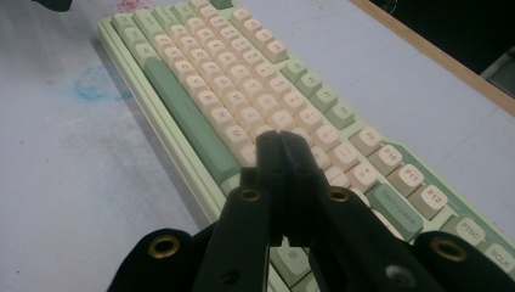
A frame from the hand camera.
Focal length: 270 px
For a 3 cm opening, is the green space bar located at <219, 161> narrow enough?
Yes.
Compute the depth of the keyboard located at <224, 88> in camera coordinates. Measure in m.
About 0.204 m.
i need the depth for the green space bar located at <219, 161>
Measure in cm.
About 16.7 cm.
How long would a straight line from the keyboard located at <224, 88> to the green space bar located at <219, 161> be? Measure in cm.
About 6.6 cm.
